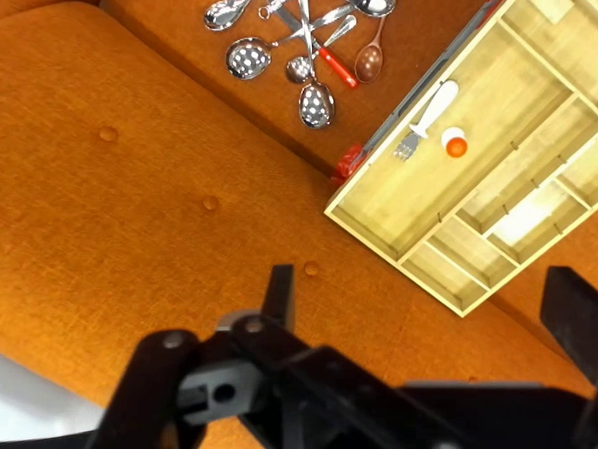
Pixel (372, 281) closer than 10 inches to the lens? Answer yes or no.
Answer: no
Please report the distance between the lens and pixel (365, 50). (in inches) Reply in plain English.
Answer: Somewhere near 29.7 inches.
Find the orange couch and give the pixel. It may not be in the frame, in which case answer not visible.
Answer: (94, 236)
